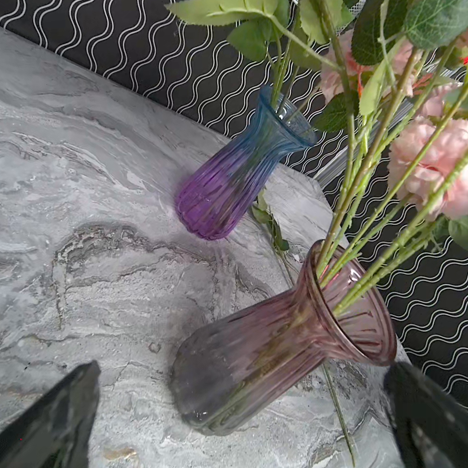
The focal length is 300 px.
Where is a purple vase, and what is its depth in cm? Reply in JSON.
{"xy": [245, 356], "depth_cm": 26.7}
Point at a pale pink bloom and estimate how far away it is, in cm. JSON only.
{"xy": [449, 148], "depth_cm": 20.5}
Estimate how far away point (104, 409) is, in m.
0.27
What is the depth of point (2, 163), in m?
0.34
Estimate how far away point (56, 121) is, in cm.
43.1
